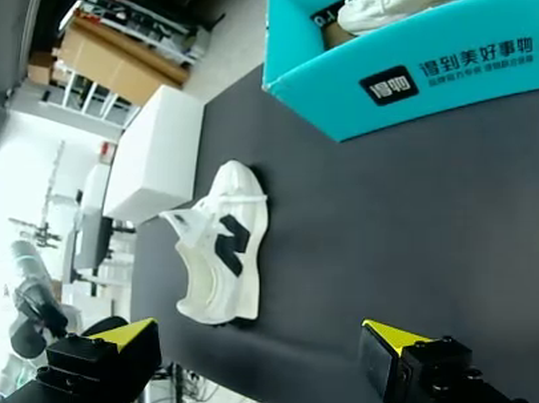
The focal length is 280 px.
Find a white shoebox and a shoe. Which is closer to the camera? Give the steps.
White shoebox: at (151, 181), depth ≈ 60.5 cm
Shoe: at (222, 230), depth ≈ 44.4 cm
Depths: 44.4 < 60.5
Answer: shoe
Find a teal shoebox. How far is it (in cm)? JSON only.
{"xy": [411, 57], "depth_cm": 21.3}
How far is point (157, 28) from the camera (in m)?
2.672
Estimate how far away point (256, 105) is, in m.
0.571
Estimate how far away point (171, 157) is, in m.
0.653
